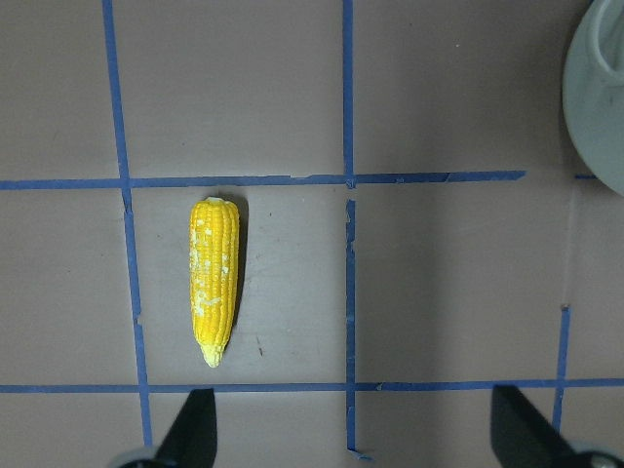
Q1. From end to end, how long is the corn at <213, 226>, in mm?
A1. 181

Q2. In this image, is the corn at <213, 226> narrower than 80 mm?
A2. yes

